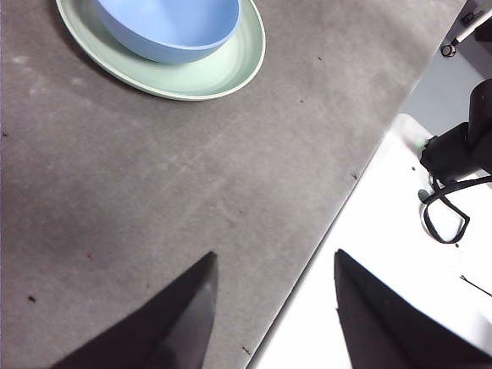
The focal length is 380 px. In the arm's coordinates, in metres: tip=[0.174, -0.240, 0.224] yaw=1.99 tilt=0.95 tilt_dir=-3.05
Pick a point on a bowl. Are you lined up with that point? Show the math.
Bowl: at (163, 9)
Spot straight below the gripper: (164, 336)
Gap right in the image ≈ -0.051 m
Gap up in the image ≈ 0.304 m
Image right, in the arm's axes = (cos(yaw), sin(yaw)) = (cos(1.99), sin(1.99)) = (-0.407, 0.913)
Image up, in the arm's axes = (-sin(yaw), cos(yaw)) = (-0.913, -0.407)
Move = gap right × image right + gap up × image up = -0.051 × (-0.407, 0.913) + 0.304 × (-0.913, -0.407) = (-0.257, -0.170) m
New position = tip + move = (0.174, -0.240) + (-0.257, -0.170) = (-0.083, -0.410) m
Distance to move = √((-0.257)² + (-0.170)²) = 0.308 m
Lined up (within 0.02 m)? 0.308 ≥ 0.02, so no
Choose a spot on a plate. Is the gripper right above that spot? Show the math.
Plate: at (216, 71)
Spot straight below the gripper: (164, 336)
Gap right in the image ≈ 0.013 m
Gap up in the image ≈ 0.254 m
Image right, in the arm's axes = (cos(yaw), sin(yaw)) = (cos(1.99), sin(1.99)) = (-0.407, 0.913)
Image up, in the arm's axes = (-sin(yaw), cos(yaw)) = (-0.913, -0.407)
Move = gap right × image right + gap up × image up = 0.013 × (-0.407, 0.913) + 0.254 × (-0.913, -0.407) = (-0.237, -0.092) m
New position = tip + move = (0.174, -0.240) + (-0.237, -0.092) = (-0.063, -0.332) m
Distance to move = √((-0.237)² + (-0.092)²) = 0.254 m
Lined up (within 0.02 m)? 0.254 ≥ 0.02, so no
